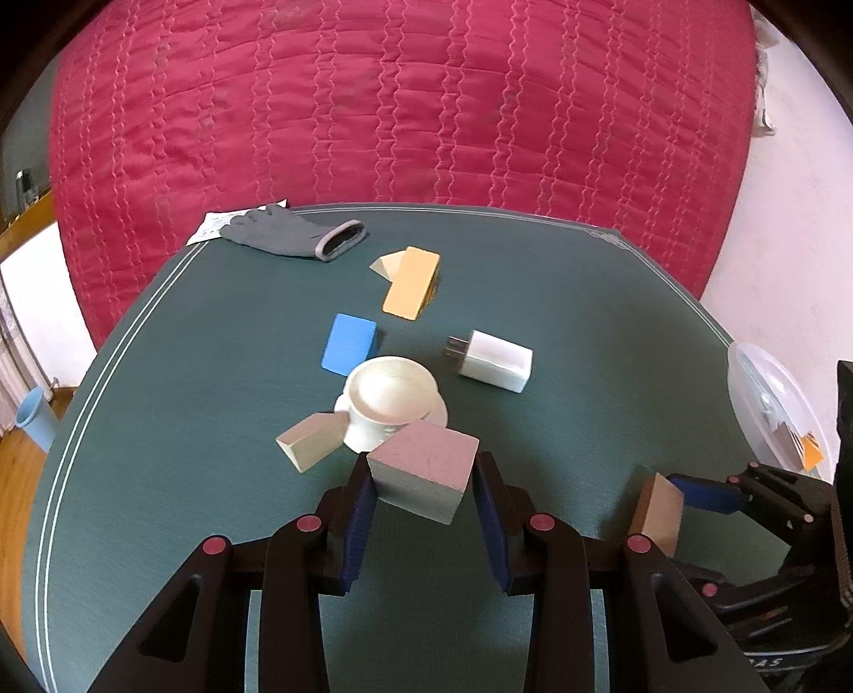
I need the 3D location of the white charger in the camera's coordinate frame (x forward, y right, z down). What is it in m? (0.204, 0.039, -0.009)
